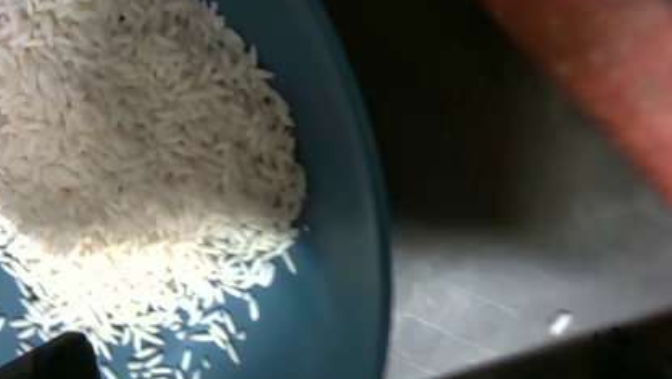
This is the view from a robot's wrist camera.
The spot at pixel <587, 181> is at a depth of 12.7 centimeters.
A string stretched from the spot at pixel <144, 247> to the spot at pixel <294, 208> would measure 4.3 centimeters.
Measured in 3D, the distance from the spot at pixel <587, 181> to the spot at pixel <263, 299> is 8.6 centimeters.
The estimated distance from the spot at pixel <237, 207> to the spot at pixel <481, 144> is 6.3 centimeters.
